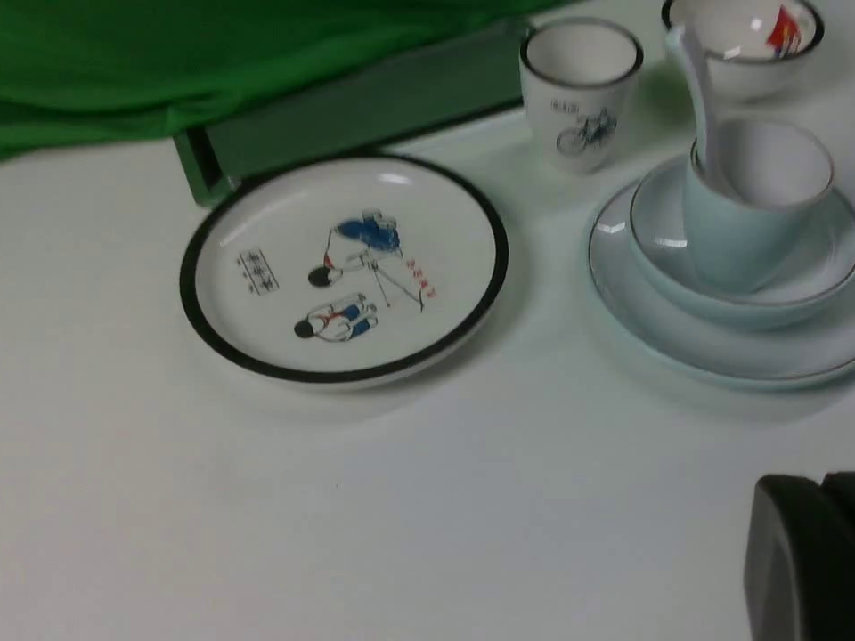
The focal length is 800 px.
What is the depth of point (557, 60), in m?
0.525
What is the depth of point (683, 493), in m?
0.394
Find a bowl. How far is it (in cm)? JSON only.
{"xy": [760, 34], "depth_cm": 60.1}
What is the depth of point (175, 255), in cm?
50.4
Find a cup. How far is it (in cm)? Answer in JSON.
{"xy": [582, 54], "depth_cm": 52.6}
